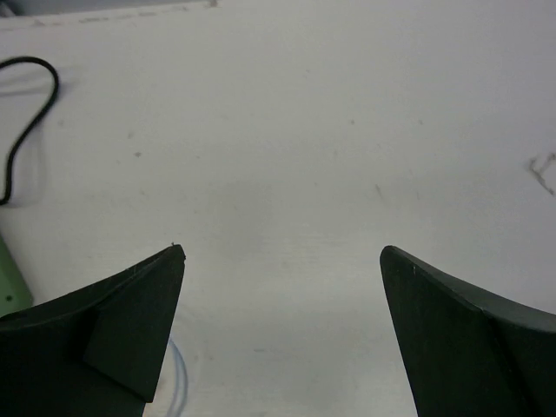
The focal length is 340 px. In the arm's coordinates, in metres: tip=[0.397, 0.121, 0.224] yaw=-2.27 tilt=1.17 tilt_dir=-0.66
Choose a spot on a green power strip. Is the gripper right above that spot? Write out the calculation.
Green power strip: pixel (16, 297)
Where the gripper would land: (300, 289)
Offset right in the picture ~ -0.279 m
Offset up in the picture ~ -0.011 m
Picture right, in the arm's axes = (cos(yaw), sin(yaw)) = (cos(-2.27), sin(-2.27)) = (-0.644, -0.765)
Picture up, in the arm's axes = (-sin(yaw), cos(yaw)) = (0.765, -0.644)
Move = offset right * picture right + offset up * picture up = -0.279 * (-0.644, -0.765) + (-0.011) * (0.765, -0.644) = (0.171, 0.221) m
New position = tip + move = (0.397, 0.121) + (0.171, 0.221) = (0.568, 0.342) m
Length of the move = sqrt(0.171**2 + 0.221**2) = 0.279 m
Lined up (within 0.02 m)? 0.279 >= 0.02, so no
